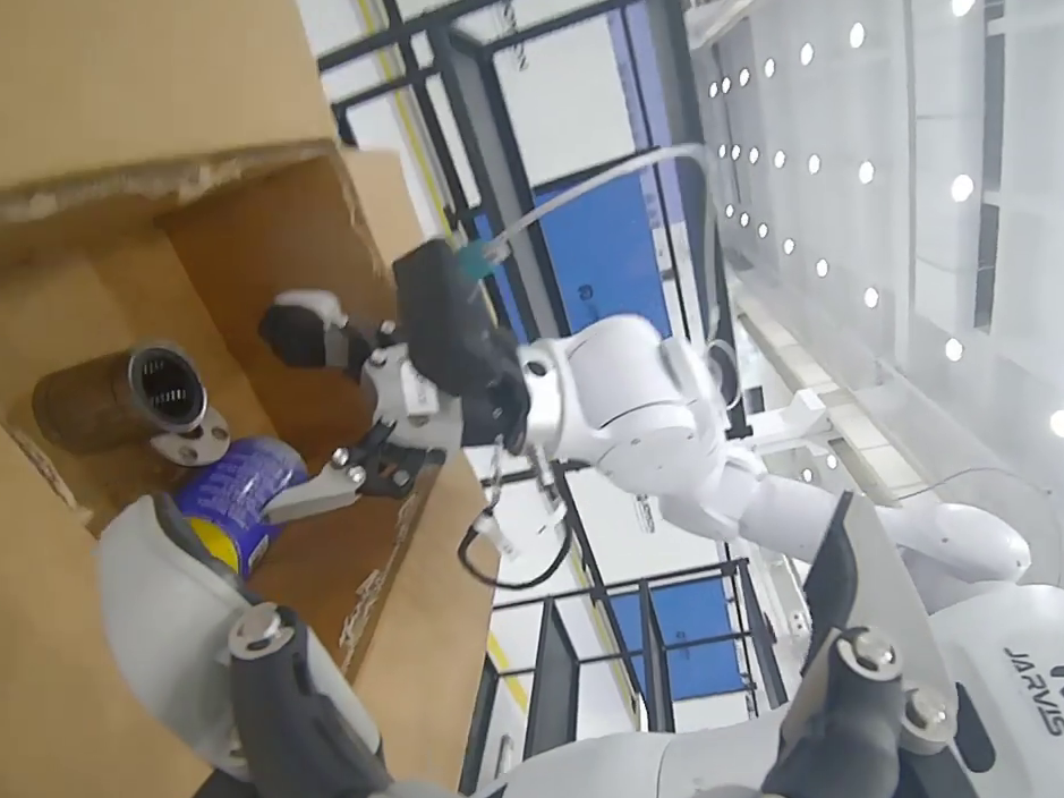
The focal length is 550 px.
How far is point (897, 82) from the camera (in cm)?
434.0
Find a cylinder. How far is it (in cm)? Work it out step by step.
Location: (142, 391)
Edges: (109, 355), (129, 442)
Size in pixels = sqrt((129 - 109)^2 + (442 - 355)^2) = 89 px
True size ≈ 4.8 cm
Depth = focal length * true size / size in pixels = 550 * 4.8 / 89 = 29.7 cm
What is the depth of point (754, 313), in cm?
628.5
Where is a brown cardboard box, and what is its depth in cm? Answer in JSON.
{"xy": [112, 159], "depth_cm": 18.3}
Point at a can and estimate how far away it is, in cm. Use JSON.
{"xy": [223, 500], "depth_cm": 33.3}
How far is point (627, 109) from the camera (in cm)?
259.4
